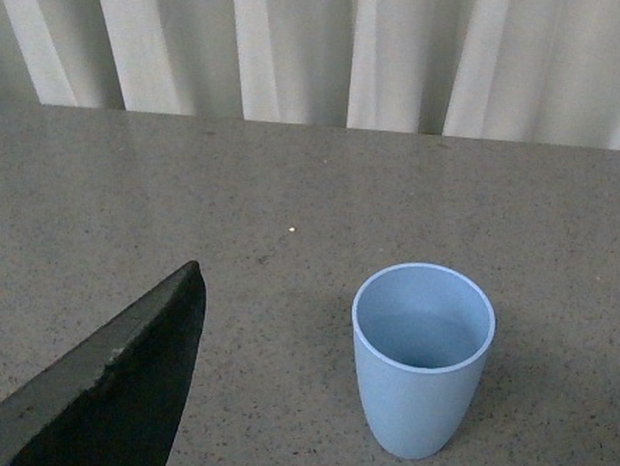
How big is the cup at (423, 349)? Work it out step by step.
Physical size ≈ 11.6 cm
Opposite edges: (423, 263), (423, 456)
Apparent size = 456 − 263 = 193 px
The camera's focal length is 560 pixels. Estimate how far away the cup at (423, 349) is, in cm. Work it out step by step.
Distance = focal length × physical size ÷ apparent size = 560 × 11.6 ÷ 193 = 33.7 cm
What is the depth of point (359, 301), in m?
0.318
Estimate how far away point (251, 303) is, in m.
0.447
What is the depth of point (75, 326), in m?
0.421
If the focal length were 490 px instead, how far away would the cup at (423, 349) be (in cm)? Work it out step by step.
Distance = focal length × physical size ÷ apparent size = 490 × 11.6 ÷ 193 = 29.5 cm
